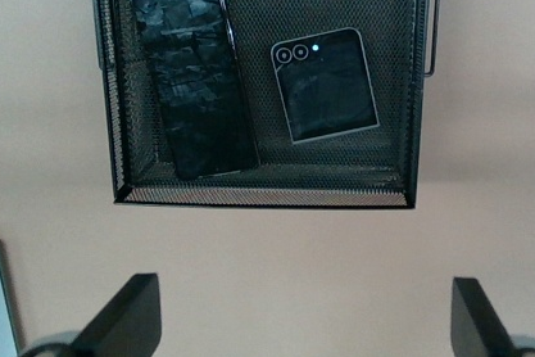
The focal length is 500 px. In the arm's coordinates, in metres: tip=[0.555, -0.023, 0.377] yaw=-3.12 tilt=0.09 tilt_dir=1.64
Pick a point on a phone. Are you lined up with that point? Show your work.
Phone: at (187, 36)
Going straight down, the gripper lands at: (325, 122)
Error right in the image ≈ -0.106 m
Error up in the image ≈ 0.069 m
Image right, in the arm's axes = (cos(yaw), sin(yaw)) = (cos(-3.12), sin(-3.12)) = (-1.000, -0.022)
Image up, in the arm's axes = (-sin(yaw), cos(yaw)) = (0.022, -1.000)
Move = error right × image right + error up × image up = -0.106 × (-1.000, -0.022) + 0.069 × (0.022, -1.000) = (0.108, -0.067) m
New position = tip + move = (0.555, -0.023) + (0.108, -0.067) = (0.663, -0.090) m
Distance to move = √(0.108² + (-0.067)²) = 0.127 m
Lined up (within 0.02 m)? 0.127 ≥ 0.02, so no
